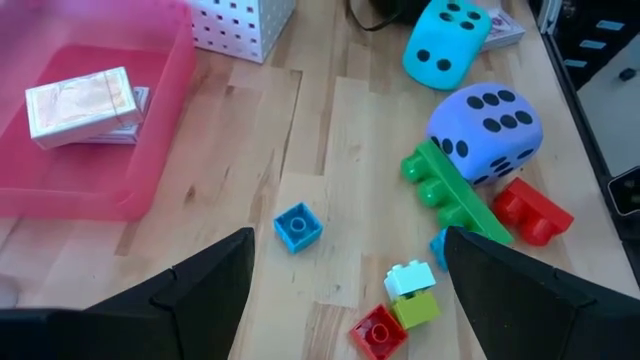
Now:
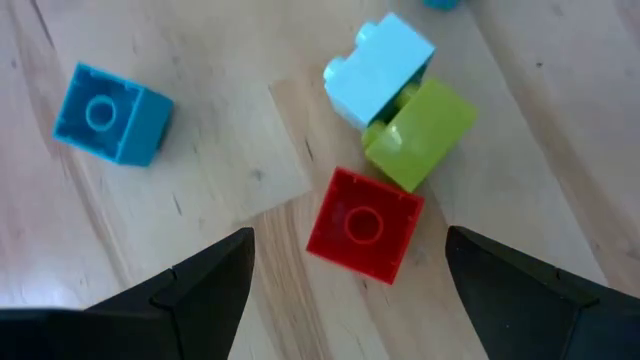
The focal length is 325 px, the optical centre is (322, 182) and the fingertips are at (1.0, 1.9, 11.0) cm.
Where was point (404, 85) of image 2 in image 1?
[419, 289]
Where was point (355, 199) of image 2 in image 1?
[381, 320]
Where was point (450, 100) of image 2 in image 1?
[433, 304]
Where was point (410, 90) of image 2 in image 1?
[420, 292]
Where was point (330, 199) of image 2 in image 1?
[371, 315]
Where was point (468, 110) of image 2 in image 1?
[438, 311]
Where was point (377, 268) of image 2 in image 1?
[377, 354]
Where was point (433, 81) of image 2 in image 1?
[430, 294]
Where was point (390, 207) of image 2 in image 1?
[394, 331]
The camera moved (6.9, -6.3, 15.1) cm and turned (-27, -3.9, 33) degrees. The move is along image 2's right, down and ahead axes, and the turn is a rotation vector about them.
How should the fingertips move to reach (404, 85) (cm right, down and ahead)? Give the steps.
In image 1: (419, 289)
Lens distortion: small
Without the rotation = (419, 289) rotated by (27, 3.9, -33) degrees = (443, 62)
Parallax in x = 443 − 404 = 39 px
Pixels from centre = 443 − 322 = 121 px
Depth = (focal length × move right − pixels from centre × move ahead) / parallax = (325 × 6.9 − 121 × 15.1) / 39 = (2242.5 − 1827.1) / 39 = 415.4 / 39 = 10.7 cm
Right of the camera = (x − centre x) × depth / focal length = (404 − 322) × 10.7 / 325 = 2.7 cm
Down from the camera = (y − centre y) × depth / focal length = (85 − 182) × 10.7 / 325 = -3.2 cm
Offset = (right, down, depth) − fingertips = (2.7, -3.2, 10.7) − (1.0, 1.9, 11.0) = (1.7, -5.1, -0.3) cm
Between the fingers? no
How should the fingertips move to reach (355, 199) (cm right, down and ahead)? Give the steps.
In image 1: (381, 320)
Lens distortion: small
Without the rotation = (381, 320) rotated by (27, 3.9, -33) degrees = (421, 110)
Parallax in y = 110 − 199 = -89 px
Pixels from centre = 110 − 182 = -72 px
Depth = (focal length × move down − pixels from centre × move ahead) / parallax = (325 × (-6.3) − (-72) × 15.1) / (-89) = (-2047.5 − (-1087.2)) / (-89) = -960.3 / (-89) = 10.8 cm
Right of the camera = (x − centre x) × depth / focal length = (355 − 322) × 10.8 / 325 = 1.1 cm
Down from the camera = (y − centre y) × depth / focal length = (199 − 182) × 10.8 / 325 = 0.6 cm
Offset = (right, down, depth) − fingertips = (1.1, 0.6, 10.8) − (1.0, 1.9, 11.0) = (0.1, -1.3, -0.2) cm
Between the fingers? maybe
